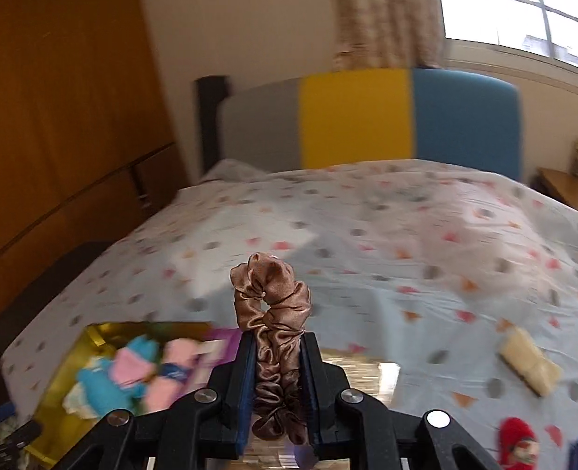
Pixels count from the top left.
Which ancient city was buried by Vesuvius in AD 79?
Pompeii was buried when Mount Vesuvius erupted in AD 79.
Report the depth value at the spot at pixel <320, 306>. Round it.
18 inches
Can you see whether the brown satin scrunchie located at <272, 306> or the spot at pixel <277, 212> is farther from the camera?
The spot at pixel <277, 212>
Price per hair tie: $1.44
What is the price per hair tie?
Each hair tie costs $1.44.
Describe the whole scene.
A black gripper holds a shiny brown satin scrunchie above a bed with patterned bedding and a headboard in grey, yellow and blue. On the bed are a yellow bin holding blue and pink items, a shiny gold object and a few other small things. Behind it are a beige wall, a curtain, part of a window and a brown wooden surface on the left.
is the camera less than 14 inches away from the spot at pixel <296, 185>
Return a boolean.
False
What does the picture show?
A robot-style gripper holds a brown satin scrunchie over a bed with several objects on it.
